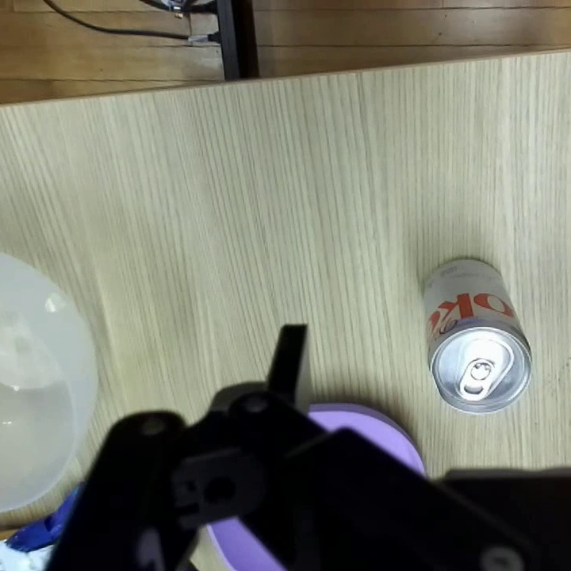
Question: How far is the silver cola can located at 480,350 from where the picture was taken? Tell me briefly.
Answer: The silver cola can located at 480,350 is at a depth of 30.6 cm.

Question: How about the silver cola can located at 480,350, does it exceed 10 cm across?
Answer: No.

